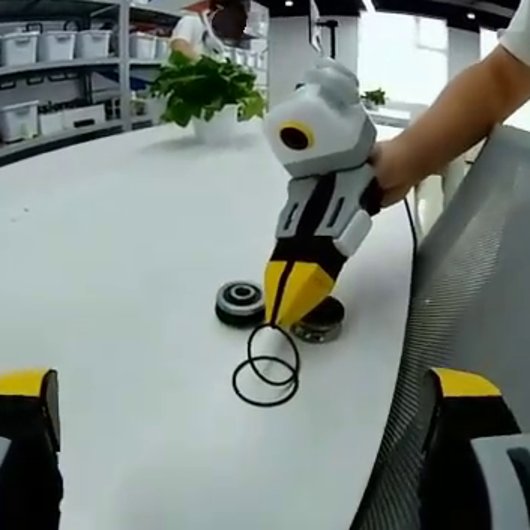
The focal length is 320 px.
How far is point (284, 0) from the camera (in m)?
4.319
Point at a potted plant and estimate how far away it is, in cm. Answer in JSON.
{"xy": [377, 95], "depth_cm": 397.5}
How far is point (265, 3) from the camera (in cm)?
423.0
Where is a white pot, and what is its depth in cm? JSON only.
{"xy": [218, 129], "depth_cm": 92.0}
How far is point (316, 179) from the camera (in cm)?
26.0
